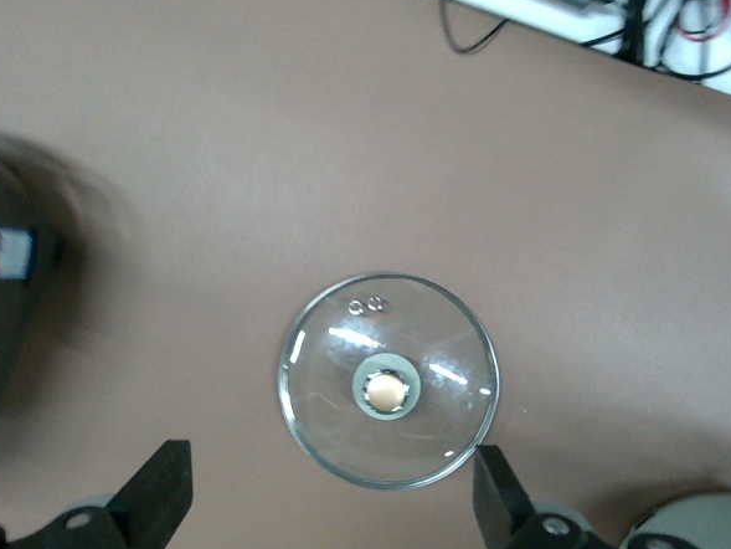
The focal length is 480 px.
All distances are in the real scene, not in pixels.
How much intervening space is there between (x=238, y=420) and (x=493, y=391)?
28.7 cm

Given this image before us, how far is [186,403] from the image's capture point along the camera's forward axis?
54.4 centimetres

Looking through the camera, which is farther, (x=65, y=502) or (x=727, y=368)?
(x=65, y=502)

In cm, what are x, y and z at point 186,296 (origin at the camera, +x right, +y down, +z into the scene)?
(-20.4, 2.5, 54.6)

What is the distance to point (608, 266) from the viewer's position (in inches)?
20.53

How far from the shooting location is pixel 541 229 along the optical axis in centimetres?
52.6

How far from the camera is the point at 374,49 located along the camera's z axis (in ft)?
1.769

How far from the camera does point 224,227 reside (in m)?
0.544

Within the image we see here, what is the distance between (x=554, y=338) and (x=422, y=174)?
0.755 feet

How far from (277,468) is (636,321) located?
42.9 centimetres

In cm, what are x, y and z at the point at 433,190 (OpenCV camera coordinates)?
(7.5, -9.2, 53.3)

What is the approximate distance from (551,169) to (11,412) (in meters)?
0.678

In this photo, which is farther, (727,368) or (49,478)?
(49,478)

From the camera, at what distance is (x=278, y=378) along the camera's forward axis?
53.9 centimetres

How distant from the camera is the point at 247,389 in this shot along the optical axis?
1.773ft

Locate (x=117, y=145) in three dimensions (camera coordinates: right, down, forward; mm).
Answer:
(-285, -147, 552)

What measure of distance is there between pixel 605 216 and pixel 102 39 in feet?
1.970

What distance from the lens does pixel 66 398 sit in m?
0.551

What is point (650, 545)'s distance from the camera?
0.315 feet

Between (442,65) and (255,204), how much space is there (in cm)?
25.8
